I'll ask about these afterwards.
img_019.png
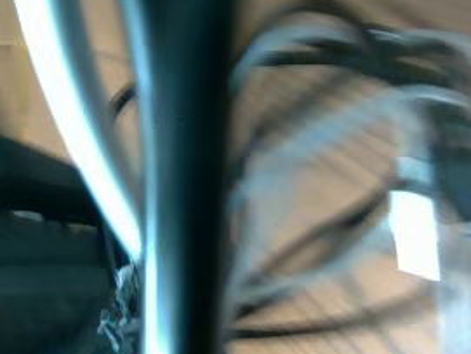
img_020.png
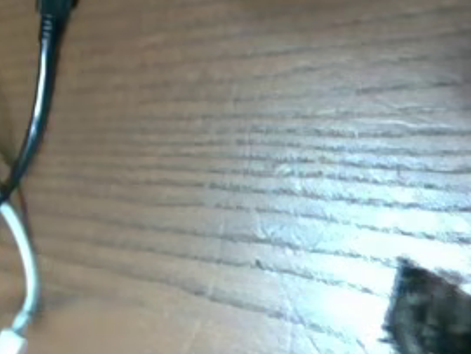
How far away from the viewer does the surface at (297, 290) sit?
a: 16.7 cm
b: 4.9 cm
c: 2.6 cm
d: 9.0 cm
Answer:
a
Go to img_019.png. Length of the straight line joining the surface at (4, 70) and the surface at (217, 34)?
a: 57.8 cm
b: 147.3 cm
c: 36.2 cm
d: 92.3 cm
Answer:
d
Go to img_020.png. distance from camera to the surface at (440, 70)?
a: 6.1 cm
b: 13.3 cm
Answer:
b
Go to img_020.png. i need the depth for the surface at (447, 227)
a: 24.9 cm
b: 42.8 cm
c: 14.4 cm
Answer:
c
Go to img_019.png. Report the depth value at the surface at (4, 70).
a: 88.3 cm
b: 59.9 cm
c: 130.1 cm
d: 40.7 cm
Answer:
a
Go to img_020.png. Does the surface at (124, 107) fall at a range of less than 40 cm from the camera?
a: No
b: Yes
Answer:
b
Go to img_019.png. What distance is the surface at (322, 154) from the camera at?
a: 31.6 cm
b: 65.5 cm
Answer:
a
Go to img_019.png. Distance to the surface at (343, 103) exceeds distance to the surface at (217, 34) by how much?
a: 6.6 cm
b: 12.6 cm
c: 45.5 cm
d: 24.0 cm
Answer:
d
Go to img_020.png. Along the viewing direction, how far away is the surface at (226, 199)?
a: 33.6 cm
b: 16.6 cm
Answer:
b
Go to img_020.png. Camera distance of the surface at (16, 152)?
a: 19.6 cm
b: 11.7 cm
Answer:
a
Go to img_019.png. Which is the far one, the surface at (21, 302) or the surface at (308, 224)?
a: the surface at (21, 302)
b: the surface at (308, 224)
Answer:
b
